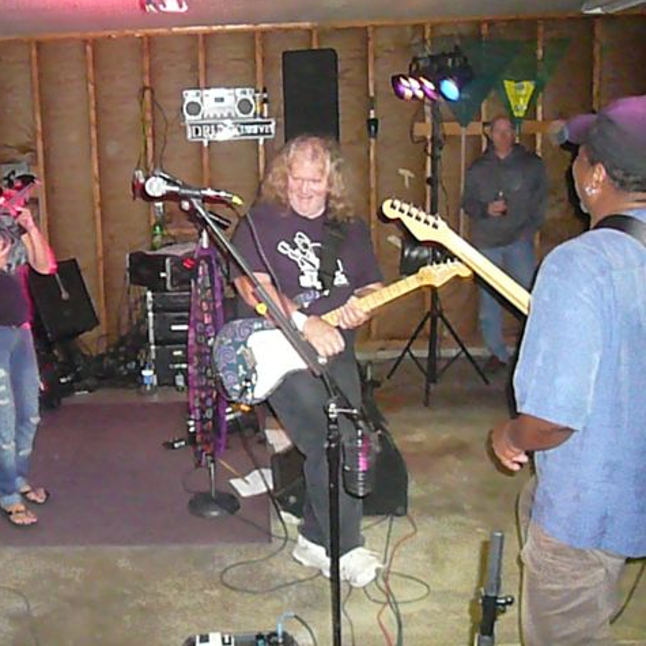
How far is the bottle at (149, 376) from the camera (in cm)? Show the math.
Edge pixels: (147, 360), (149, 393)
Physical size ≈ 23.1 cm
Size in the image = sqrt((149 - 147)^2 + (393 - 360)^2) = 33 px
Focal length ≈ 880 px
Depth = focal length * physical size / size in the image = 880 * 23.1 / 33 = 616.0 cm
